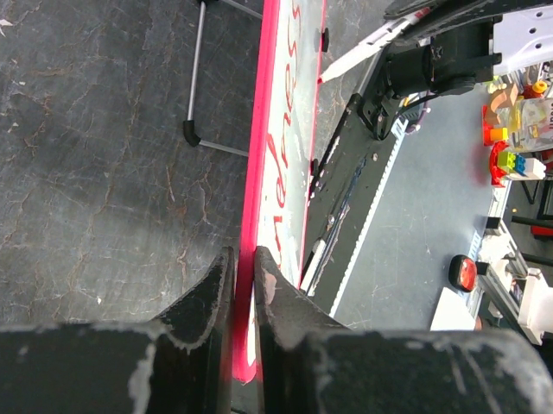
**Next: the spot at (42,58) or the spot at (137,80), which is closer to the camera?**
spot at (42,58)

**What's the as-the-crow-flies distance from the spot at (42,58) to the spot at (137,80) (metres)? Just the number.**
0.075

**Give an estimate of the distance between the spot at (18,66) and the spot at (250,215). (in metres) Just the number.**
0.241

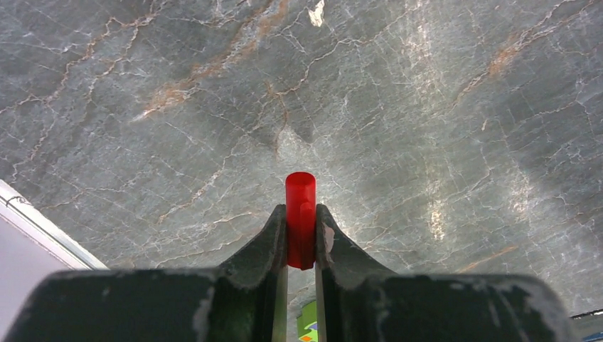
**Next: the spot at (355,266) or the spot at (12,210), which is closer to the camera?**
spot at (355,266)

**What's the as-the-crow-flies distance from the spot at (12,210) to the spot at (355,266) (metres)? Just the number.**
0.206

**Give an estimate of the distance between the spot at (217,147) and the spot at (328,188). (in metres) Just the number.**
0.070

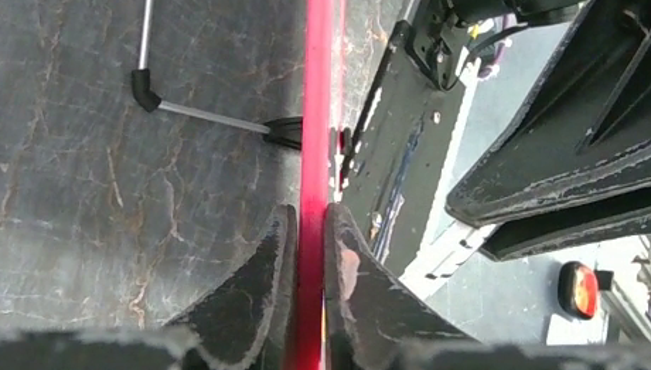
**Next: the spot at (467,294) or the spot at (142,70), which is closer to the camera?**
spot at (142,70)

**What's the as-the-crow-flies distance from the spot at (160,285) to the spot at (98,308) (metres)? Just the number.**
0.040

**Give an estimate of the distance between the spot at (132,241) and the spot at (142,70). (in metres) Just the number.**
0.099

